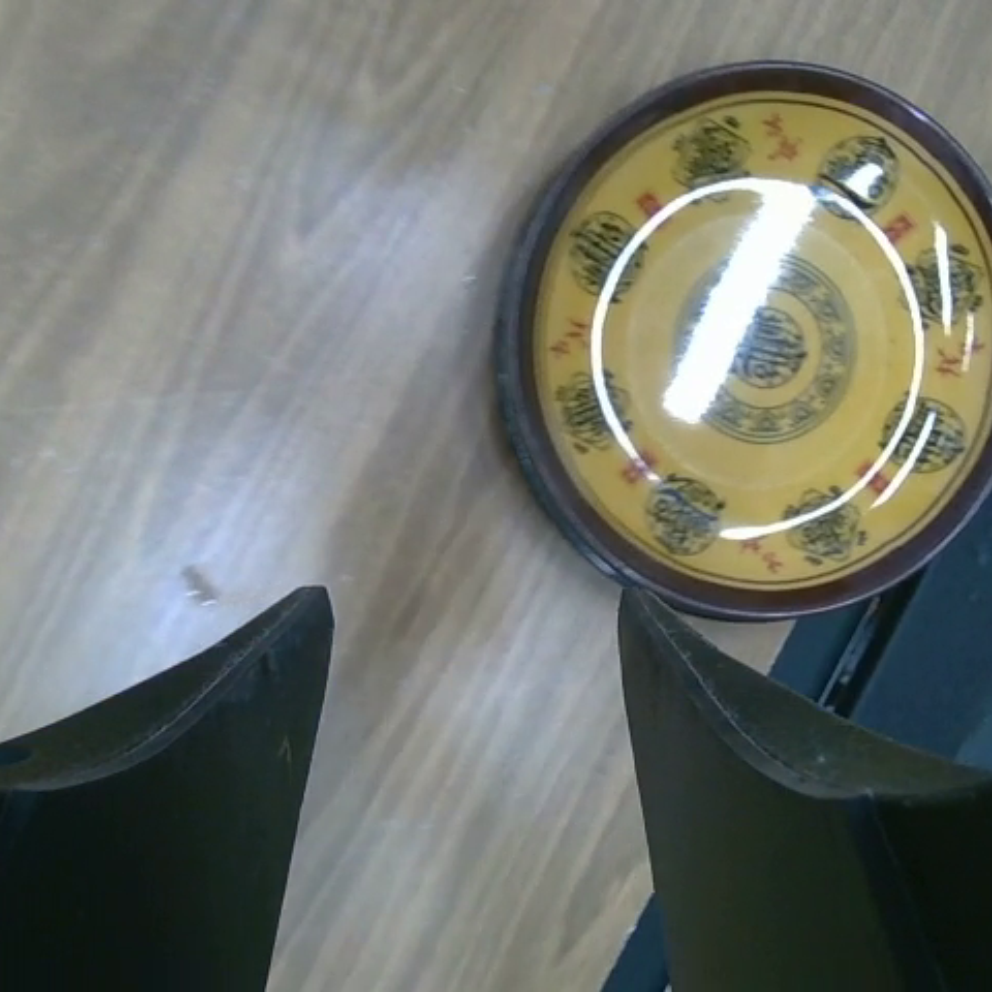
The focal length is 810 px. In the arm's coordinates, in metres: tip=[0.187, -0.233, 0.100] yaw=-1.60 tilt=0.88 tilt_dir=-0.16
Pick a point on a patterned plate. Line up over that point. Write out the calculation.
Patterned plate: at (765, 321)
Spot straight below the gripper: (442, 569)
Gap right in the image: about 0.093 m
Gap up in the image: about 0.071 m
Image right, in the arm's axes = (cos(yaw), sin(yaw)) = (cos(-1.60), sin(-1.60)) = (-0.029, -1.000)
Image up, in the arm's axes = (-sin(yaw), cos(yaw)) = (1.000, -0.029)
Move = gap right * image right + gap up * image up = 0.093 * (-0.029, -1.000) + 0.071 * (1.000, -0.029) = (0.068, -0.095) m
Goal = tip + move = (0.187, -0.233) + (0.068, -0.095) = (0.255, -0.328) m
Distance to move = sqrt(0.068^2 + (-0.095)^2) = 0.117 m
Lined up before the move (within 0.02 m)? 0.117 >= 0.02, so no
